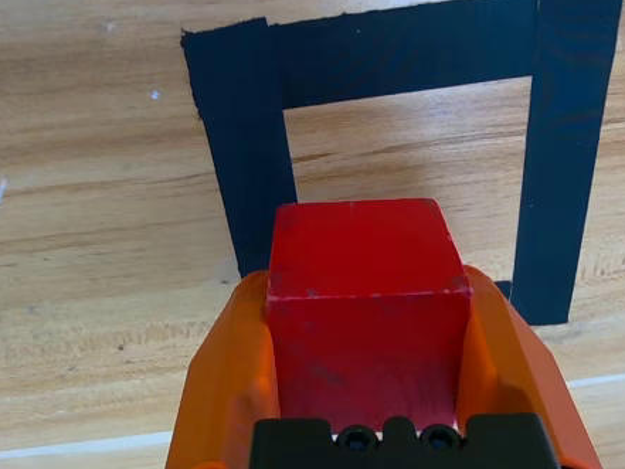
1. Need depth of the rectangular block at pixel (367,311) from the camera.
108 millimetres.
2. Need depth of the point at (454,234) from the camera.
160 millimetres.
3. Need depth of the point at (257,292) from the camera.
124 millimetres.
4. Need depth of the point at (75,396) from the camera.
185 millimetres.
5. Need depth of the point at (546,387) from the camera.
93 millimetres.
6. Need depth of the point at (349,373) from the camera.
115 millimetres.
